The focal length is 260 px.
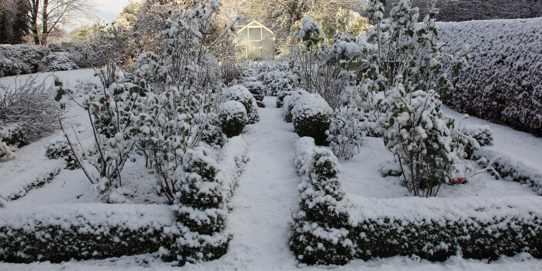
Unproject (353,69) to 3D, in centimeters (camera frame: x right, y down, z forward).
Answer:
(300, -242, 954)

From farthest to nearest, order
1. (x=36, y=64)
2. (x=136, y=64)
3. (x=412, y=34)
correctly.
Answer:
(x=36, y=64) → (x=136, y=64) → (x=412, y=34)

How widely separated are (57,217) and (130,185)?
3.20 feet

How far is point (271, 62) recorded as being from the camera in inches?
574

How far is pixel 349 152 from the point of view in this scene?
12.7ft

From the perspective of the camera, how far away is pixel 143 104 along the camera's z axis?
9.59 feet

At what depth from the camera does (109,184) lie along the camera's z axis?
2709 millimetres

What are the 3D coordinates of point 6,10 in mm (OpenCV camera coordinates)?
(-14740, -6968, 14586)

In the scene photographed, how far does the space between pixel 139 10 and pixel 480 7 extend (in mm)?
21715

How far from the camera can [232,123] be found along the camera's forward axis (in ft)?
15.5

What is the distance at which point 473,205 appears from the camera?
2.05 m

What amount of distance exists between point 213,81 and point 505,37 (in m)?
7.35

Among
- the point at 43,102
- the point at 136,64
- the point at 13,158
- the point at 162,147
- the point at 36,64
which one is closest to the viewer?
the point at 162,147

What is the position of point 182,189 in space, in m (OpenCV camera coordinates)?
(-0.69, 0.42, 2.04)

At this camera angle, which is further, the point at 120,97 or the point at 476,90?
the point at 476,90

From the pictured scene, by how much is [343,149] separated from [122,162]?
2881 mm

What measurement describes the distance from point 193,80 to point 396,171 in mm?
2694

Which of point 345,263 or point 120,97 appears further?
point 120,97

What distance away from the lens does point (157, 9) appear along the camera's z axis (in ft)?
42.7

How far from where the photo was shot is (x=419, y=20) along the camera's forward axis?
21656 mm

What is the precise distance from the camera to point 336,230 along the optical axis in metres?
1.98

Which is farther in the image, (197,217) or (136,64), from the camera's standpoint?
(136,64)

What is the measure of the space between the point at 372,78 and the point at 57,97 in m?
3.85
